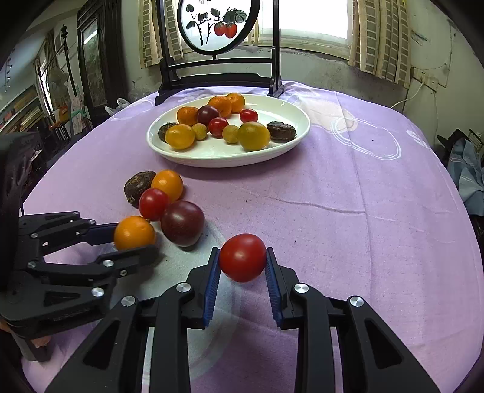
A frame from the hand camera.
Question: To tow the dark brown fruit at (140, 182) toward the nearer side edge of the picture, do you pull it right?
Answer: no

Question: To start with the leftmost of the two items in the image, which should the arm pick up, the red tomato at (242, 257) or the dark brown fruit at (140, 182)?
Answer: the dark brown fruit

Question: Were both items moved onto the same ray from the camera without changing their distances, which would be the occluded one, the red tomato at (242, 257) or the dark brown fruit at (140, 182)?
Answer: the dark brown fruit

